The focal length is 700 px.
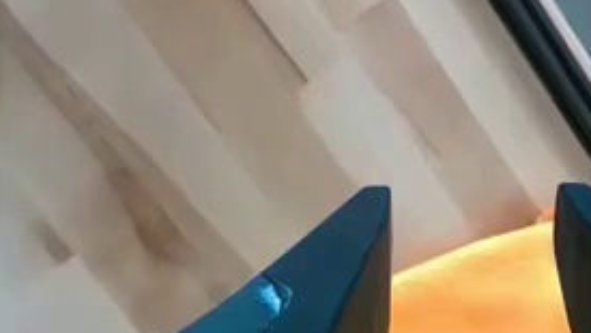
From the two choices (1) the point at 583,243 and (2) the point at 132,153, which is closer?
(1) the point at 583,243

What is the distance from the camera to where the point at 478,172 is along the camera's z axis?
42.1 centimetres

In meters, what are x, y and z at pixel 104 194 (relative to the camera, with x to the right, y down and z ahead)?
(-0.092, 0.013, 0.371)

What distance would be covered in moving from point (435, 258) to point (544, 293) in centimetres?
6.6

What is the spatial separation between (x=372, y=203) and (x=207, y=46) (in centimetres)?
30.1

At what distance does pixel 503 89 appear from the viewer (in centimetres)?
42.8

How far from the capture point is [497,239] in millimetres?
404

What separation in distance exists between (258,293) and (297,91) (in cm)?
32.8

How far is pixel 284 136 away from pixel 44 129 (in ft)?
0.386

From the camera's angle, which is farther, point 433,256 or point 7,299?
point 433,256

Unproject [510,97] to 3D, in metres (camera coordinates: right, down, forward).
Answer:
(0.136, -0.043, 0.429)

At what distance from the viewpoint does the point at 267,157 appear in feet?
1.282

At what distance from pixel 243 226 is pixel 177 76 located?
0.086 metres

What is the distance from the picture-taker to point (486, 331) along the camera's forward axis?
38.8 centimetres

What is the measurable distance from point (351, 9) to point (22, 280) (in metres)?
0.217

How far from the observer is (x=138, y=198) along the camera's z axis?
374 millimetres

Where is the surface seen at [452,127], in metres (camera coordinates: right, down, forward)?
(0.096, -0.023, 0.418)

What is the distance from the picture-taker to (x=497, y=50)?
428mm

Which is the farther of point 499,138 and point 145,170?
point 499,138

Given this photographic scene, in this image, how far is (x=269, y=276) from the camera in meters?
0.076

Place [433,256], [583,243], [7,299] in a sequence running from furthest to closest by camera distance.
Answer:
1. [433,256]
2. [7,299]
3. [583,243]

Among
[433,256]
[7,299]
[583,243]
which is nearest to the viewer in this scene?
[583,243]

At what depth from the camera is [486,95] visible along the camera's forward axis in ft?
1.394
